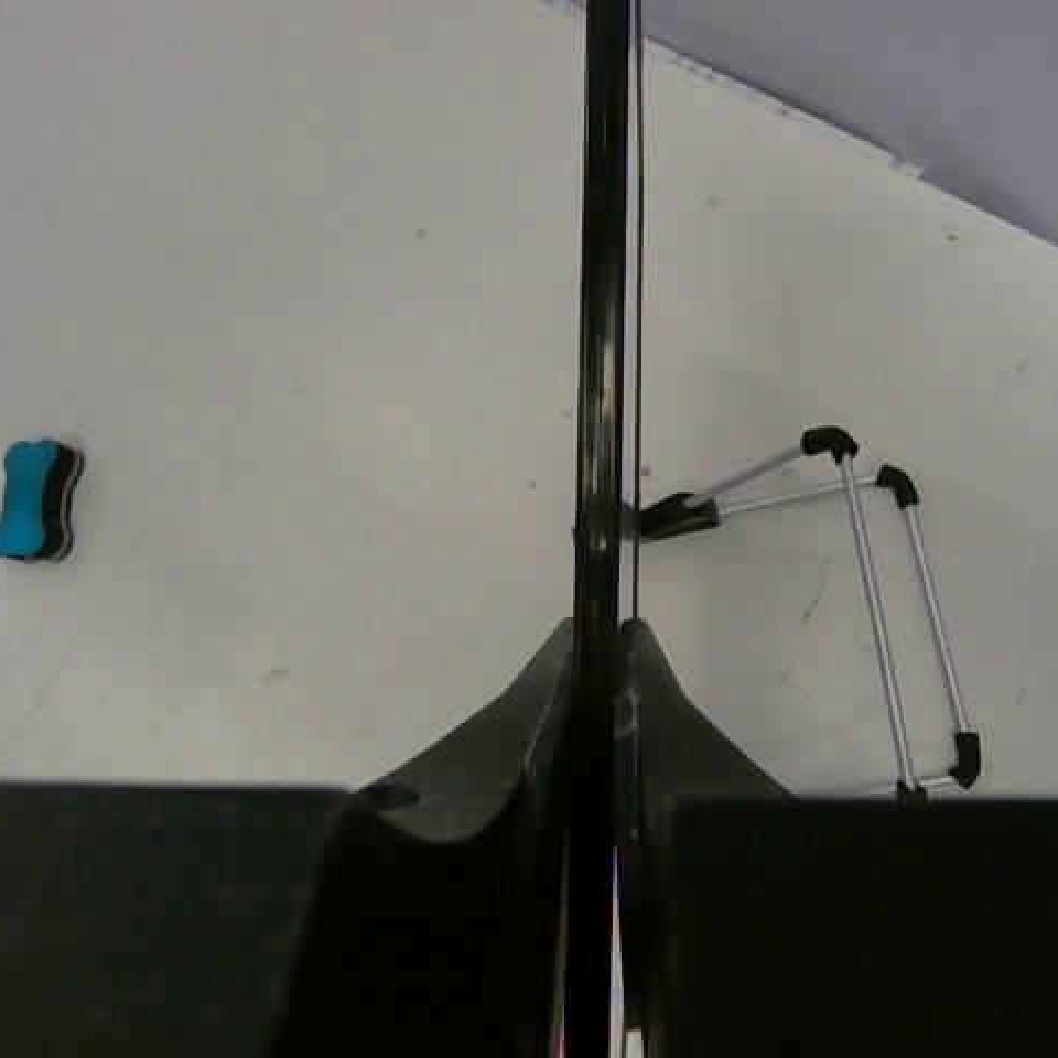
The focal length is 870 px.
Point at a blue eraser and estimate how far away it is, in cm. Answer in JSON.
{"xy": [40, 472], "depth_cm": 50.4}
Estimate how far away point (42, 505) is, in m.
0.501
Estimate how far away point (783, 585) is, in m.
0.437
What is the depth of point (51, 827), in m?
0.034
